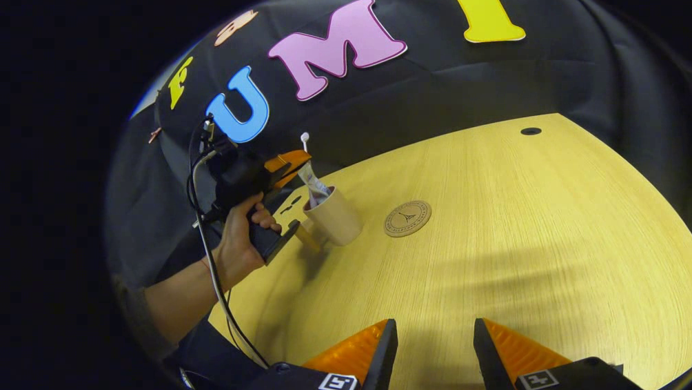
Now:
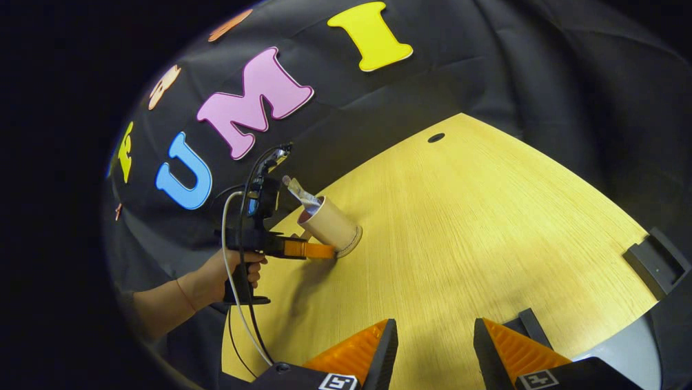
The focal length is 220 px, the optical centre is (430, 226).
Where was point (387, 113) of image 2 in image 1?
[483, 90]
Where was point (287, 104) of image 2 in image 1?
[373, 54]
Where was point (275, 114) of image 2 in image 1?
[357, 62]
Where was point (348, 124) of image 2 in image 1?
[437, 91]
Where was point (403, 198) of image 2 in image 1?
[486, 186]
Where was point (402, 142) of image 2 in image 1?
[490, 125]
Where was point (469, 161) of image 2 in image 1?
[568, 167]
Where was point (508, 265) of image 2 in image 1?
[595, 306]
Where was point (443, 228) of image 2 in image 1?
[531, 238]
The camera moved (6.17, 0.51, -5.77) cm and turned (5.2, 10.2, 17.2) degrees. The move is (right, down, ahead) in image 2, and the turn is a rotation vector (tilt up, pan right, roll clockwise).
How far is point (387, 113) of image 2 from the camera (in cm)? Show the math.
Same point in image 1: (483, 90)
Lens distortion: too large to triangulate
Estimated depth ≈ 59.1 cm
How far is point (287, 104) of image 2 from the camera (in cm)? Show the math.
Same point in image 1: (373, 54)
Lens distortion: too large to triangulate
Estimated depth ≈ 44.6 cm
